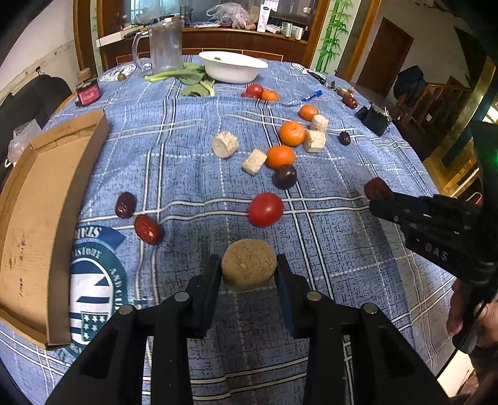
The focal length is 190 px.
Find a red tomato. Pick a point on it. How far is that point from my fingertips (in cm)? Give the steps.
Where the fingertips would meet: at (247, 259), depth ≈ 13.1 cm
Red tomato: at (267, 206), depth ≈ 16.2 cm
Ahead = object depth - fingertip depth = 16.2 - 13.1 = 3.1 cm
Right of the fingertips ≈ 1.7 cm
Down from the fingertips ≈ -3.8 cm
Distance = sqrt(ahead^2 + right^2 + down^2) = sqrt(3.1^2 + 1.7^2 + (-3.8)^2) = 5.2 cm
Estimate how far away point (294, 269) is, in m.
0.159
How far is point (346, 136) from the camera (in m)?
0.270
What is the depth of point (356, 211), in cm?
20.4
